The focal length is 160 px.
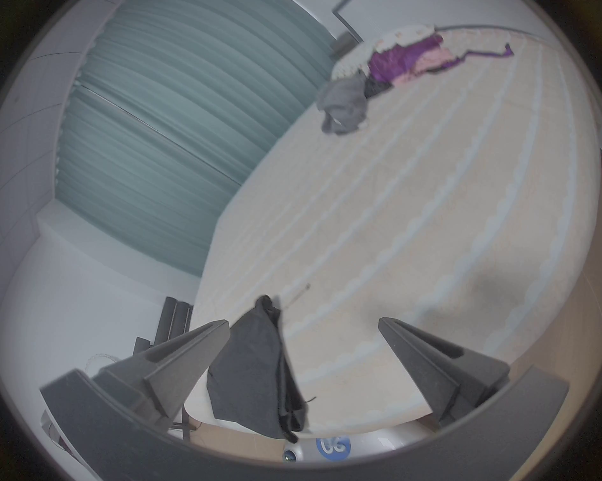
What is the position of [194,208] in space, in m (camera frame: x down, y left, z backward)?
(-0.361, 1.184, -1.618)

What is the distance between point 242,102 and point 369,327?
170.6 cm

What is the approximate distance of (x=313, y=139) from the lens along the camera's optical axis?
0.559 m

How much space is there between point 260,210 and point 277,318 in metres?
0.425

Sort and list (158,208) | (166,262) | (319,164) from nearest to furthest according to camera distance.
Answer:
1. (319,164)
2. (158,208)
3. (166,262)

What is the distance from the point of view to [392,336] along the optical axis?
0.071 metres

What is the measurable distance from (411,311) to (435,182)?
17.1 cm

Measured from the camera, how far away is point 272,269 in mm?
369

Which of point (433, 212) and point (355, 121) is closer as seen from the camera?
point (433, 212)

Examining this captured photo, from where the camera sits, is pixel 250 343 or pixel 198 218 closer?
pixel 250 343

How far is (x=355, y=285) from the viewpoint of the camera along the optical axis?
0.211m

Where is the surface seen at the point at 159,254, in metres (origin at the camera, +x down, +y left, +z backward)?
(0.189, 1.970, -1.849)

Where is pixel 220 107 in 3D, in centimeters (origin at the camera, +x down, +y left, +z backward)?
(-115.2, 69.2, -109.6)

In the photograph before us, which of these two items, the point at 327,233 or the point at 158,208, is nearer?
the point at 327,233

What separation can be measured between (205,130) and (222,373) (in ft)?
5.618

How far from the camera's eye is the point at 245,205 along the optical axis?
2.741 ft

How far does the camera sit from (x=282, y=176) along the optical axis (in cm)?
61.1

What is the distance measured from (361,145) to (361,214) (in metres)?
0.195

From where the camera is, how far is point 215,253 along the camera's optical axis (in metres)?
0.877

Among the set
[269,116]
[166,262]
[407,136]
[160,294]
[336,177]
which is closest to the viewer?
[407,136]

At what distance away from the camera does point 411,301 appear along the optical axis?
0.151 meters

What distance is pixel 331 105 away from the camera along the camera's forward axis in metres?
0.378

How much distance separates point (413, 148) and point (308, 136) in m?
0.522
